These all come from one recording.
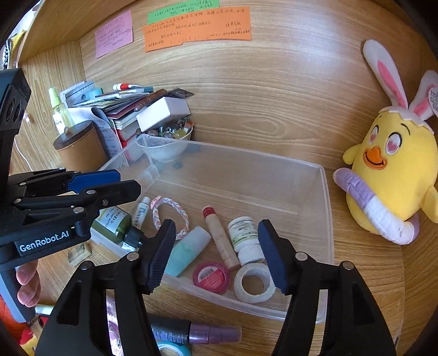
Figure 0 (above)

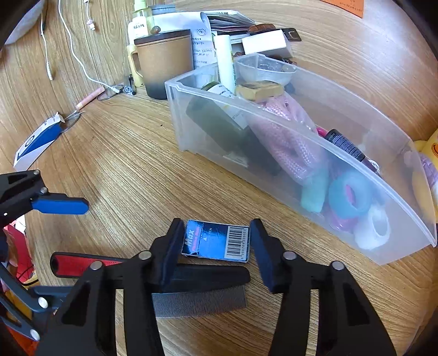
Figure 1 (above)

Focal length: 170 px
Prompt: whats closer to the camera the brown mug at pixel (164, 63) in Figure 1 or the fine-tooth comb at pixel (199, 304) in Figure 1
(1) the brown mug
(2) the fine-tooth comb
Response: 2

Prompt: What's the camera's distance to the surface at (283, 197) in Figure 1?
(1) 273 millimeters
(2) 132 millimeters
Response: 2

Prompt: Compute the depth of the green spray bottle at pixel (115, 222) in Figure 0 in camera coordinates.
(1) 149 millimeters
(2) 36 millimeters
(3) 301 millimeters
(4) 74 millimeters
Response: 1

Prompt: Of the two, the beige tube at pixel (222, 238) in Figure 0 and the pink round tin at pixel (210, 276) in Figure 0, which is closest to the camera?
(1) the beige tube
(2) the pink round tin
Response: 2

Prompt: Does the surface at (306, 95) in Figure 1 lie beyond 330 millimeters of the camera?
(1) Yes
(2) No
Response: 2

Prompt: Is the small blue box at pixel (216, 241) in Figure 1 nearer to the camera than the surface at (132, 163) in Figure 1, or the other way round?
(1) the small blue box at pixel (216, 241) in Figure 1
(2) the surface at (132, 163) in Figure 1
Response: 1

